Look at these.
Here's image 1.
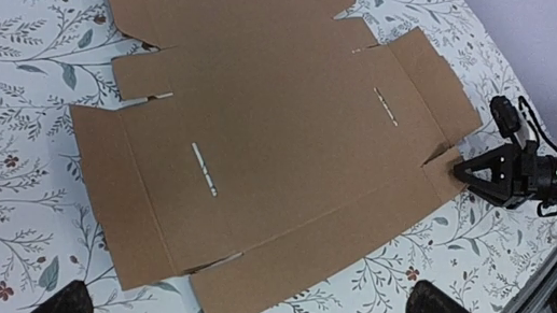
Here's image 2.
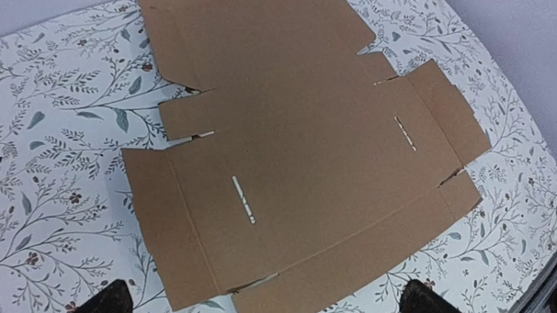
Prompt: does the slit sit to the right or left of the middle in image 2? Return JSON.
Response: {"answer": "right"}

